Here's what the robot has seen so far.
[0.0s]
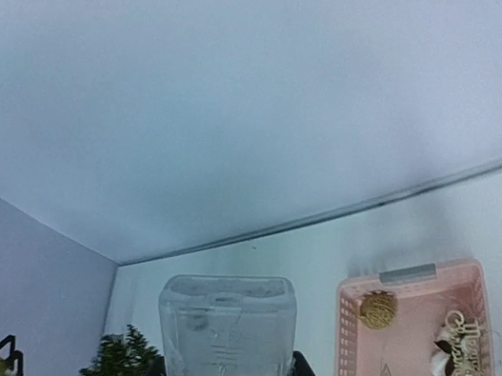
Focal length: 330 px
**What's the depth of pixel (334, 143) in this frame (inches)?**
Looks like 19.1 inches.

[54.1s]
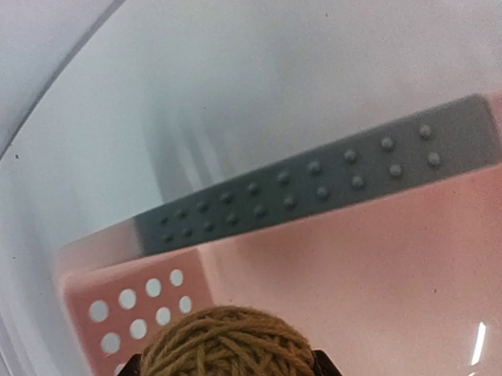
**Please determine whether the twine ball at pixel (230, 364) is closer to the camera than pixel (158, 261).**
yep

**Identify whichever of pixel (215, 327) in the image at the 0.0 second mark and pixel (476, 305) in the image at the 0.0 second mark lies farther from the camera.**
Pixel (476, 305) in the image at the 0.0 second mark, by depth.

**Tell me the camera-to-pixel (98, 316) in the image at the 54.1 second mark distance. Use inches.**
Pixel (98, 316) in the image at the 54.1 second mark sits about 4.6 inches away.

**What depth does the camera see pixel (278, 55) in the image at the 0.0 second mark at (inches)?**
Estimated at 14.5 inches.

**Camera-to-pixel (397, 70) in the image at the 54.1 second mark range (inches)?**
Approximately 4.6 inches.

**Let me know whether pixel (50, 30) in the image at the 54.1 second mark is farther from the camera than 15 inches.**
nope

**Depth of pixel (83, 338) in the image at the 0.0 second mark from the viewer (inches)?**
I'd estimate 29.1 inches.

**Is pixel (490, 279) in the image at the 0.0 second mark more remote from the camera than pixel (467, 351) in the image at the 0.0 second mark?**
yep

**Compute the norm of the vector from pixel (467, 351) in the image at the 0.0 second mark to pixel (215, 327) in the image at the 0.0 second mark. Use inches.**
It's about 17.2 inches.

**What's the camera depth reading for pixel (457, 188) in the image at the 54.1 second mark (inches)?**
It's 4.3 inches away.

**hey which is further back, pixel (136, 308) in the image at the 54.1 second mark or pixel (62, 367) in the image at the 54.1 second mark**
Pixel (62, 367) in the image at the 54.1 second mark is more distant.

